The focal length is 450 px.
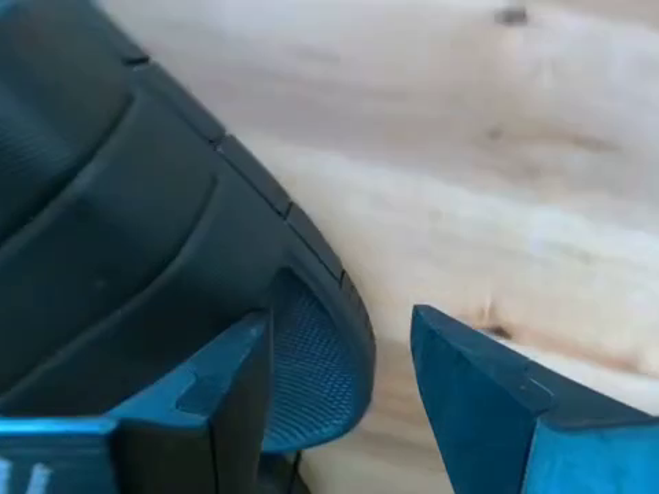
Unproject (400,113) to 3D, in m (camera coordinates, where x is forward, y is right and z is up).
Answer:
(0.116, 0.018, 0.034)

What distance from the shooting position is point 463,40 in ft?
0.347

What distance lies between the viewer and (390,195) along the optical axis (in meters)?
0.127

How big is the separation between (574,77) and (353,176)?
2.27 inches

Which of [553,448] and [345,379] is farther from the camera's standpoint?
[345,379]

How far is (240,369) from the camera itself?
0.071 meters

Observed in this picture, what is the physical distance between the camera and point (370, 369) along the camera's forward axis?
0.466 ft

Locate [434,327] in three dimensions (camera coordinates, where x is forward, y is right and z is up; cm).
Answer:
(9.1, 2.1, -1.6)

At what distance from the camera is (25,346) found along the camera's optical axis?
113mm

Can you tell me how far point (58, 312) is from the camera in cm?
11.0

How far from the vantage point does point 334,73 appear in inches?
4.44

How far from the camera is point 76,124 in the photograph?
9.5 centimetres

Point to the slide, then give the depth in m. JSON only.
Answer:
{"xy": [132, 275], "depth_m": 0.109}

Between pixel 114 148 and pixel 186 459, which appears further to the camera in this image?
pixel 114 148

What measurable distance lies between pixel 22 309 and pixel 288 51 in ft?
0.309

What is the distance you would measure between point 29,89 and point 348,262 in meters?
0.094

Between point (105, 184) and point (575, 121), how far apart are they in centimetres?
11.4
